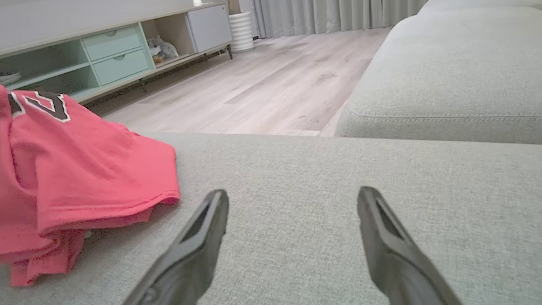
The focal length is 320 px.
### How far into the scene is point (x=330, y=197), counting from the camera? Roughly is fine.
Approx. 0.27 m

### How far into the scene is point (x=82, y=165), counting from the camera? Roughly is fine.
Approx. 0.30 m

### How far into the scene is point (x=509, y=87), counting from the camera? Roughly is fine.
Approx. 0.51 m

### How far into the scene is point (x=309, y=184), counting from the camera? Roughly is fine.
Approx. 0.30 m

